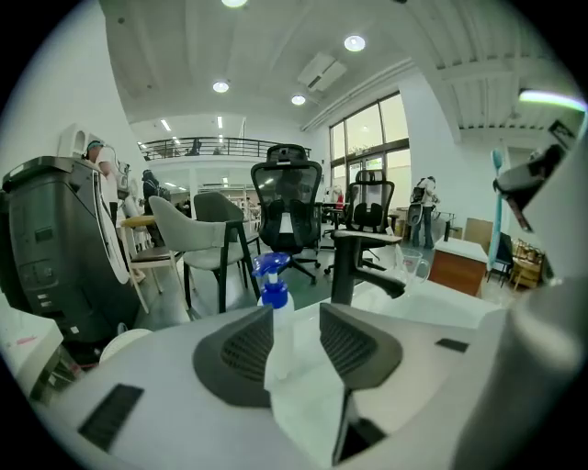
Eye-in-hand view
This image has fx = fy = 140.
Q1. Quick one: the spray bottle or the surface at (354,299), which is farther out from the camera?
A1. The surface at (354,299) is further.

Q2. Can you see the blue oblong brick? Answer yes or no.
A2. No.

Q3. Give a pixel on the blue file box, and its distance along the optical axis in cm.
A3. I can't see the blue file box here.

